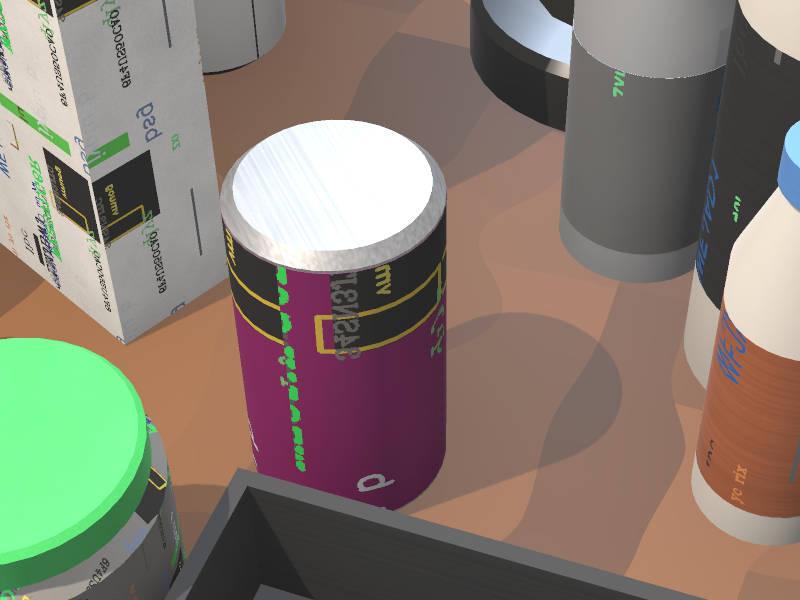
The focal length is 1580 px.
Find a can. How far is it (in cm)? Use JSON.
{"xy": [341, 308], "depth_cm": 44.6}
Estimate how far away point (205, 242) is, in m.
0.584
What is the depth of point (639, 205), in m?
0.571
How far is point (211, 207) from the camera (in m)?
0.576
